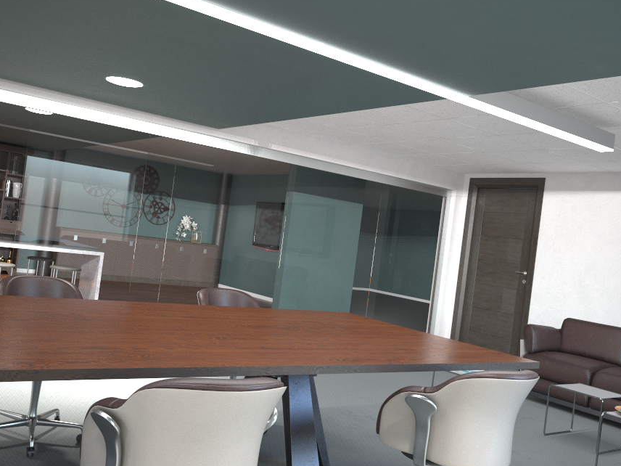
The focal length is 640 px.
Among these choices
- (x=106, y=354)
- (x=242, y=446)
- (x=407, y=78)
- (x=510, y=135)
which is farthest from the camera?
(x=510, y=135)

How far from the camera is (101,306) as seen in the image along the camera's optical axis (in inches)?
114

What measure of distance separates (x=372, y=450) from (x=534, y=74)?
7.12ft

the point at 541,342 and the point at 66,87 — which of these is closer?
the point at 66,87

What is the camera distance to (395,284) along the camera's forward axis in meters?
7.56

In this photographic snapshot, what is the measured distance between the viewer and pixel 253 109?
4770 millimetres

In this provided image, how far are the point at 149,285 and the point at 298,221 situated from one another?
1.71m

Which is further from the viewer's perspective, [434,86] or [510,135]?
[510,135]

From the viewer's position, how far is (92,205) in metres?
5.37

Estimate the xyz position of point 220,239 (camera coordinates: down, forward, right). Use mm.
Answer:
(66, 6124, -855)

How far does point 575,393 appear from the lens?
15.3 feet

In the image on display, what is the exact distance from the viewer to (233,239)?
20.4ft

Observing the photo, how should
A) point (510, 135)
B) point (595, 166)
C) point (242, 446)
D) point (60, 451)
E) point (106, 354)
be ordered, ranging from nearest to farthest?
point (242, 446) → point (106, 354) → point (60, 451) → point (510, 135) → point (595, 166)

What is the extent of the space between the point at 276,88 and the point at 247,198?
237 cm

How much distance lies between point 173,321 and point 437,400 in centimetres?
114

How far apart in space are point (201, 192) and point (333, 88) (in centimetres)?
250

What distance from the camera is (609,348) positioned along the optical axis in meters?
5.53

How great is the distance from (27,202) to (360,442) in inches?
126

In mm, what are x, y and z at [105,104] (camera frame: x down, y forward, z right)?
(-1066, 5290, -1696)

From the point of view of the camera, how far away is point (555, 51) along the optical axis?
269 cm

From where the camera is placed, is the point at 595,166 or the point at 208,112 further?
the point at 595,166

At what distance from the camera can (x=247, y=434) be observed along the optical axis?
163 centimetres

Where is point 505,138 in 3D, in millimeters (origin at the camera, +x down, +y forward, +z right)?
(-801, 5459, 1646)
